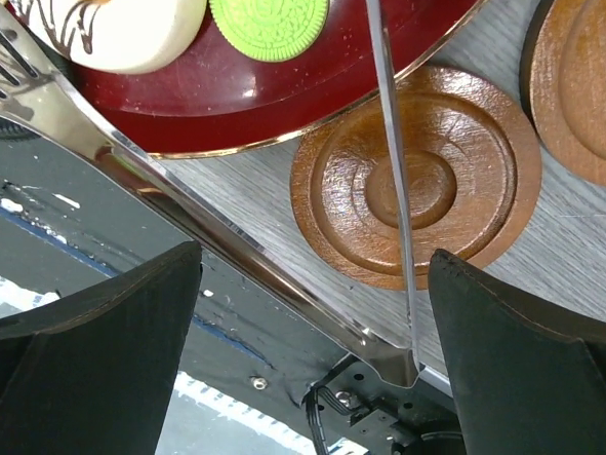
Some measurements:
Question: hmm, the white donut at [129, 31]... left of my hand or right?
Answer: Left.

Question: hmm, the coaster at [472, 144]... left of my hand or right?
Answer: Right.

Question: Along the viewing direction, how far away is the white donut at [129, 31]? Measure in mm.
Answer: Approximately 132 millimeters.

